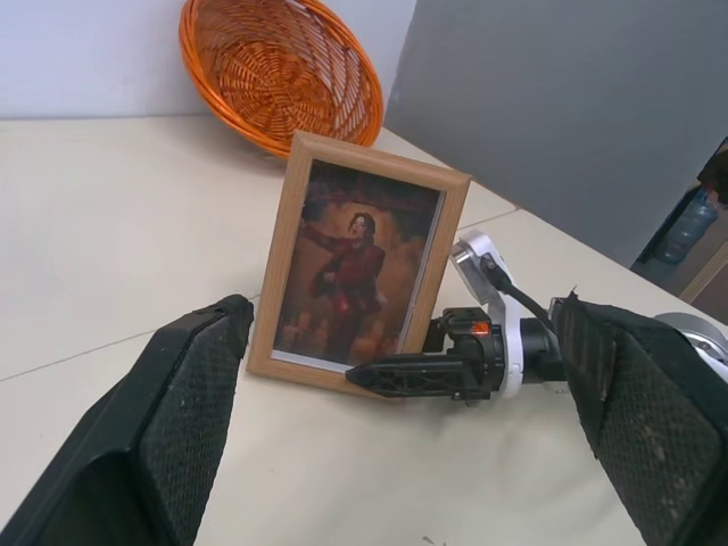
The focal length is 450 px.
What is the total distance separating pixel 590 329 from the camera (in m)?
0.085

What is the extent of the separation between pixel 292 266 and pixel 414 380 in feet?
0.354

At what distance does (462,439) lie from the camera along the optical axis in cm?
31.0

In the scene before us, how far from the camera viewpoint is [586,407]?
3.42 inches

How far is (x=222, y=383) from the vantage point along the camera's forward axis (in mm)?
85

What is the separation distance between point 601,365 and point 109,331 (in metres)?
0.320

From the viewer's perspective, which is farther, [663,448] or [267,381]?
[267,381]

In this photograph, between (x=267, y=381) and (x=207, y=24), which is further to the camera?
(x=207, y=24)

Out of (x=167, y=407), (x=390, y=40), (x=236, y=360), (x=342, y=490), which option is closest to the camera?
(x=167, y=407)

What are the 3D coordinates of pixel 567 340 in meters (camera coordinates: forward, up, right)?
(0.097, -0.014, 0.044)

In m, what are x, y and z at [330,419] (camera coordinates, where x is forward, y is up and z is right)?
(0.298, -0.096, -0.022)

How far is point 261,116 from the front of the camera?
1.996ft

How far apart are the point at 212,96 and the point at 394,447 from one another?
1.363 ft

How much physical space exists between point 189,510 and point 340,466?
0.714ft

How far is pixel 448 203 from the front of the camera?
11.13 inches

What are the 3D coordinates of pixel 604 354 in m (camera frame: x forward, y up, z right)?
(0.080, -0.014, 0.044)

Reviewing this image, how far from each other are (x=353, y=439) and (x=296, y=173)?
17.5cm

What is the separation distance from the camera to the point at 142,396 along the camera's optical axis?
0.205 feet

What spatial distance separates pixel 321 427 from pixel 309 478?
0.121 feet

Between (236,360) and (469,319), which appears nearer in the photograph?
(236,360)

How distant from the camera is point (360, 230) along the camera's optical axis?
0.288m

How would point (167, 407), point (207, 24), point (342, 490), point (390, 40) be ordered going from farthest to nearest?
1. point (390, 40)
2. point (207, 24)
3. point (342, 490)
4. point (167, 407)

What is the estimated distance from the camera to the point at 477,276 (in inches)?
11.76
